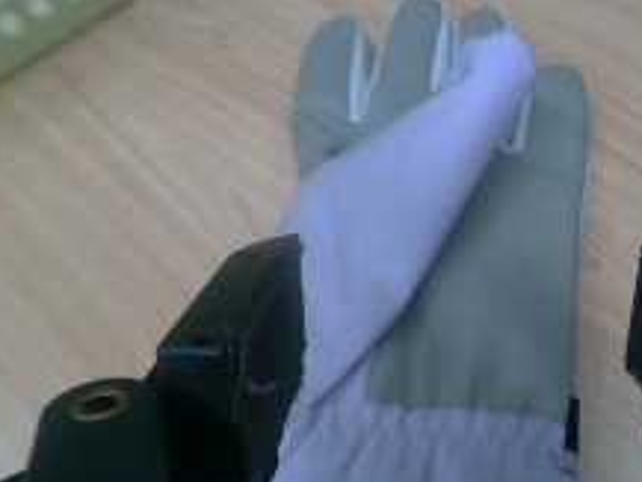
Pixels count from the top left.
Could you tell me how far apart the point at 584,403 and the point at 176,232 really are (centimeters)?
15.5cm

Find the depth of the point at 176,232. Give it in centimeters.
24.7cm

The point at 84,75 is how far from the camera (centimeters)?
29.9cm

